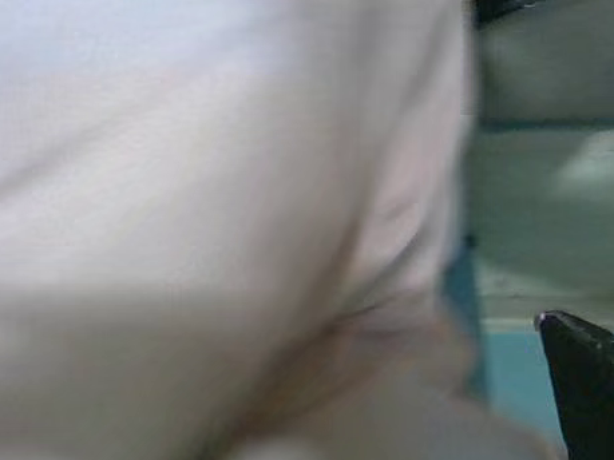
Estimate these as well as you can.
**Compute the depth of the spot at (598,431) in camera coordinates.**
Approximately 8.4 centimeters.

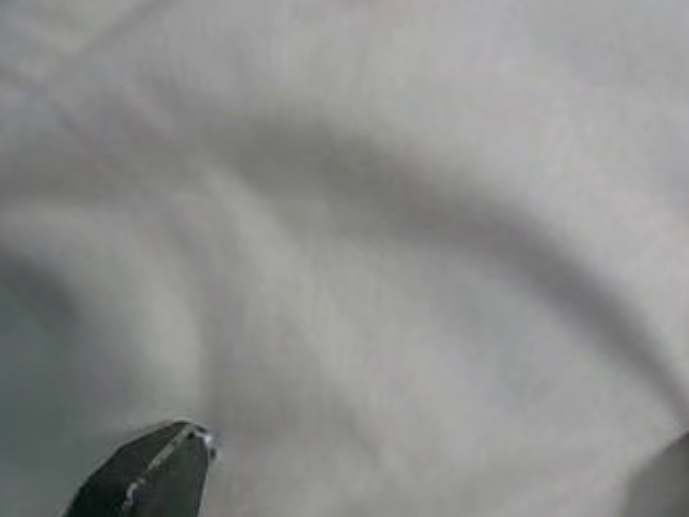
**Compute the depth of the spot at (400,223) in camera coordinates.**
Approximately 11.3 centimeters.

